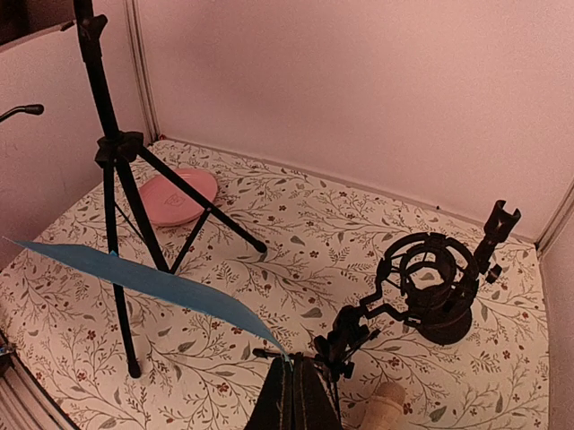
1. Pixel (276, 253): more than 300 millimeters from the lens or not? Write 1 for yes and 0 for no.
1
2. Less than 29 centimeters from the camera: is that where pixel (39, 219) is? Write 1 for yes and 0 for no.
0
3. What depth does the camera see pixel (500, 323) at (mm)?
427 millimeters
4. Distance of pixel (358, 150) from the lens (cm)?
68.4 centimeters
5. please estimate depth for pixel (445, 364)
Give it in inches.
15.3 inches
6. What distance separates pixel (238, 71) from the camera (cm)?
68.4 centimeters
